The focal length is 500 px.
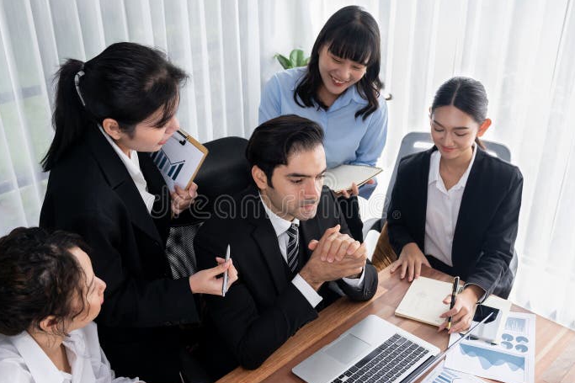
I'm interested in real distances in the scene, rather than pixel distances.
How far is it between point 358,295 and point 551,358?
570 mm

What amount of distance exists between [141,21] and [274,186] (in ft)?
5.14

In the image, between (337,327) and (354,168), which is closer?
(337,327)

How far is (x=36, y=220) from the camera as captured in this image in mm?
2522

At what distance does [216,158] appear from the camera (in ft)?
5.82

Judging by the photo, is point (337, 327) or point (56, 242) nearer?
point (56, 242)

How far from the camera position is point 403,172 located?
7.09 ft

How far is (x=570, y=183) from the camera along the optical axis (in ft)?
8.82

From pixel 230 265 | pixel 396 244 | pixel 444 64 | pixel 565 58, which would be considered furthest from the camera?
pixel 444 64

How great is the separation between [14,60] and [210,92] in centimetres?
116

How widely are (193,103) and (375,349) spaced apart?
2.03 meters

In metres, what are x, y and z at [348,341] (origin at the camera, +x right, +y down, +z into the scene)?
(0.18, 0.45, 1.49)

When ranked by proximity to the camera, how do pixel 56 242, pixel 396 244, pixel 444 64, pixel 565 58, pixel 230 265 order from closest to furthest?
pixel 56 242 < pixel 230 265 < pixel 396 244 < pixel 565 58 < pixel 444 64

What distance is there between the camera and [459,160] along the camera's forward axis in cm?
201

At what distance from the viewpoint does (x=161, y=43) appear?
279 centimetres

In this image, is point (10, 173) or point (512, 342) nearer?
point (512, 342)

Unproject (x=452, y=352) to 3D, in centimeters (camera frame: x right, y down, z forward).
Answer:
(48, 47, 145)

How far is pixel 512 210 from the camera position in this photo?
6.29ft

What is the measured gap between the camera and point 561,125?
8.65 ft

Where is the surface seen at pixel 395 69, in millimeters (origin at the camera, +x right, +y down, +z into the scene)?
(707, -801, 3290)

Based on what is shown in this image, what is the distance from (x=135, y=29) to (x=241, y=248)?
5.43 feet

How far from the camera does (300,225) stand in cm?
169

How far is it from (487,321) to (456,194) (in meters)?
0.62
